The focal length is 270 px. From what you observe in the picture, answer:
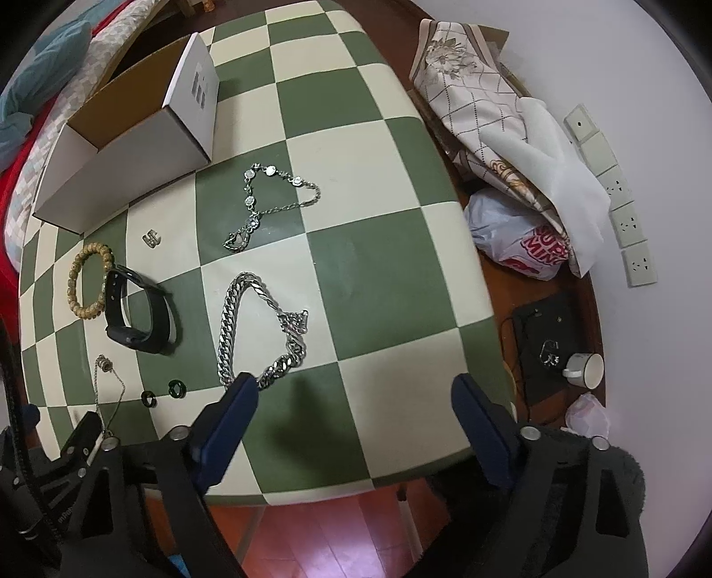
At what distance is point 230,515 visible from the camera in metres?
0.548

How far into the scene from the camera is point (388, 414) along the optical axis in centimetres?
15.6

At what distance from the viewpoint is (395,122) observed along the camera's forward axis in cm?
17.7

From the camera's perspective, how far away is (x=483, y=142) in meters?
0.440

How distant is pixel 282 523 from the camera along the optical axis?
54.8 cm

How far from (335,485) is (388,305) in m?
0.123

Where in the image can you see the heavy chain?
[263,329]

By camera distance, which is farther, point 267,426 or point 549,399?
point 549,399

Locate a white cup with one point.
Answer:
[584,369]

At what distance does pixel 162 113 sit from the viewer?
10.5 centimetres

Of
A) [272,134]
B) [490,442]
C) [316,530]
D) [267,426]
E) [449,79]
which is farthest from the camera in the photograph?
[316,530]

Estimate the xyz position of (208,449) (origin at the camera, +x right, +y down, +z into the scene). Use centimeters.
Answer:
(-4.3, 4.3, 6.4)

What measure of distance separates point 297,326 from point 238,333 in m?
0.039

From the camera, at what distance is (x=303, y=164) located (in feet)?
0.565

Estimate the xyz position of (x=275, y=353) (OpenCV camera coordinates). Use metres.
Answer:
(-0.048, 0.031, 0.160)

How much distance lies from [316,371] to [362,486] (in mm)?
85

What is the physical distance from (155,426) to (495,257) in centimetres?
64.8

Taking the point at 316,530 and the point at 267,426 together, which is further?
the point at 316,530

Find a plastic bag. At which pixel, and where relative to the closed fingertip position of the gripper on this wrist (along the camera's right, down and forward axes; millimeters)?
(520,235), offset (344, -176, 354)

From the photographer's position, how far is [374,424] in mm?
156
